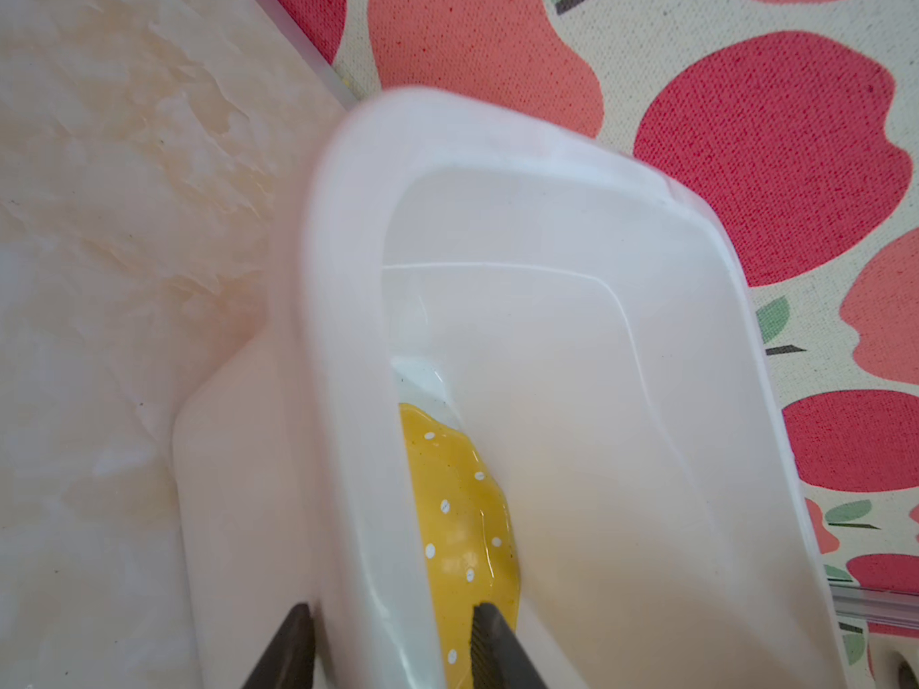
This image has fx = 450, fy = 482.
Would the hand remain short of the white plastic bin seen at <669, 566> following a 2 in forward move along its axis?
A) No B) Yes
B

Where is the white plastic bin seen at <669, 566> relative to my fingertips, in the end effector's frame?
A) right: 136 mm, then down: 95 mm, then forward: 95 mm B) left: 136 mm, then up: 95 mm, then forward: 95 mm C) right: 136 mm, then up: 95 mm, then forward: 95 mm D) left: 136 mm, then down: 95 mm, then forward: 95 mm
A

